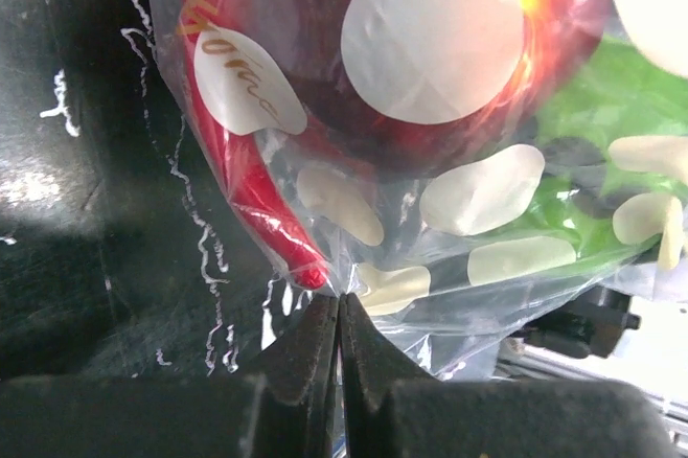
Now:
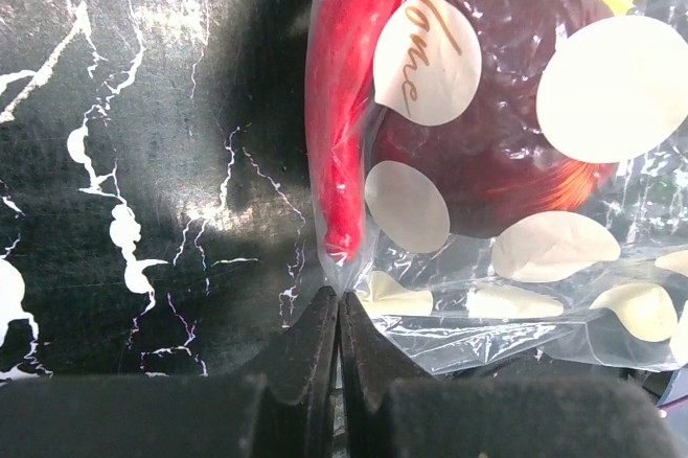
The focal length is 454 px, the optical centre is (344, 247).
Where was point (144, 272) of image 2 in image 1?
out of view
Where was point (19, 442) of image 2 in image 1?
on the gripper
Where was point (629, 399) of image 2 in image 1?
on the gripper
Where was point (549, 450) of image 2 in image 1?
on the gripper
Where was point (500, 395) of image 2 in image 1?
on the gripper
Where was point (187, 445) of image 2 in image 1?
on the gripper
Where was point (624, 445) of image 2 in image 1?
on the gripper
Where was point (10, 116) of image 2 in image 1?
out of view
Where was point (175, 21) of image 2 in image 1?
out of view
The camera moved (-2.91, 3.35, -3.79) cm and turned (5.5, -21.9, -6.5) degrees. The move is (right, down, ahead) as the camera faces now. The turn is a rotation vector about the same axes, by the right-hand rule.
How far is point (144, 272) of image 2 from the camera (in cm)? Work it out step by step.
Match in image 1: out of view, so can't triangulate
Depth by eye ≈ 14.1 cm
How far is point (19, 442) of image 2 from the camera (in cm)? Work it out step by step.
Match in image 1: it moves with the camera, so can't triangulate
Depth by eye ≈ 3.0 cm
